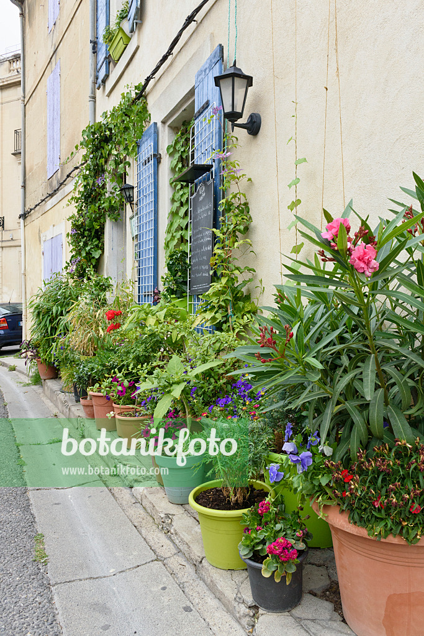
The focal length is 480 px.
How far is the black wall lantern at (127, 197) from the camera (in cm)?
654.7
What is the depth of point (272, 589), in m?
1.902
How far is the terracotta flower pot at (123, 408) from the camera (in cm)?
393.6
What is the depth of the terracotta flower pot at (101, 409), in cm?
444.9
